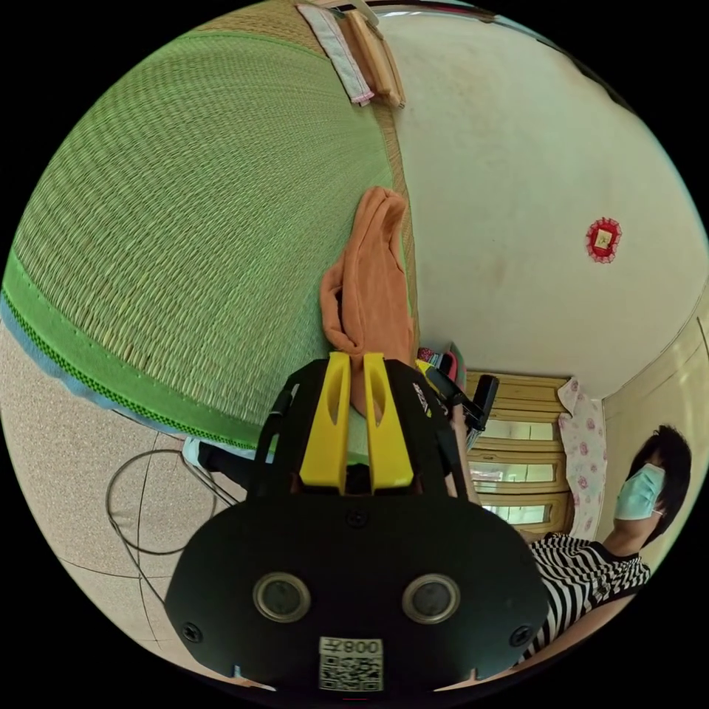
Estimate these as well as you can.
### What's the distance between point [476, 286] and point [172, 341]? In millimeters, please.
1578 mm.

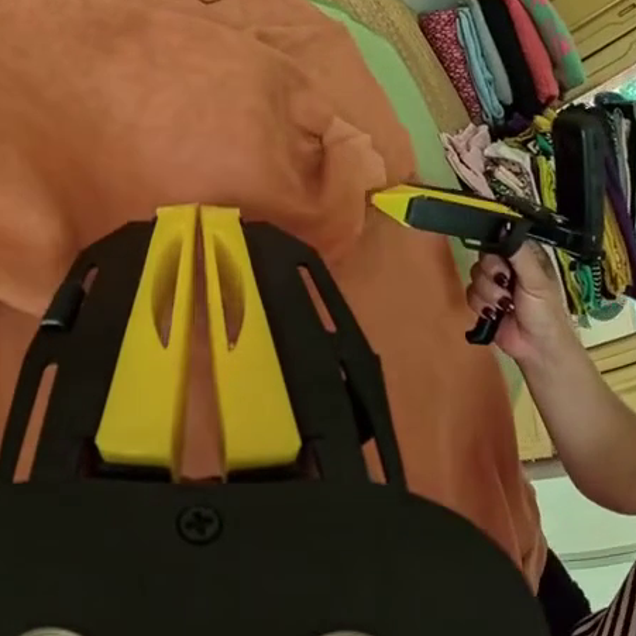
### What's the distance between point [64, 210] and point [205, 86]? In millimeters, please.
145 mm.

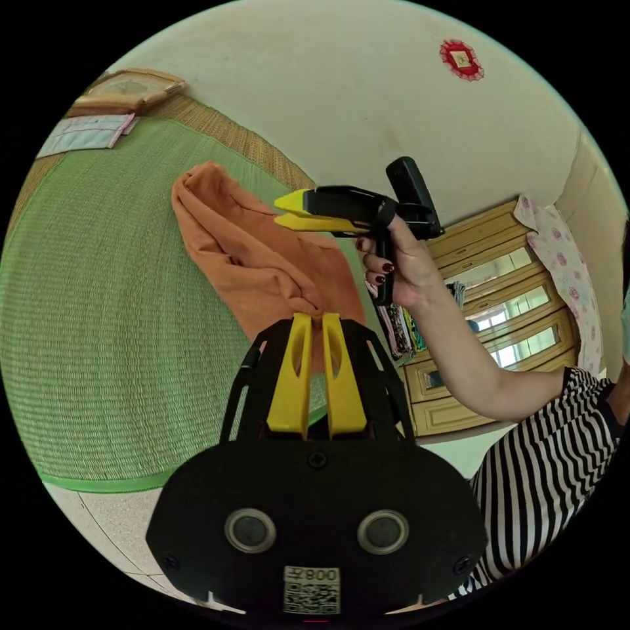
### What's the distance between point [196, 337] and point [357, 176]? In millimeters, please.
1323 mm.

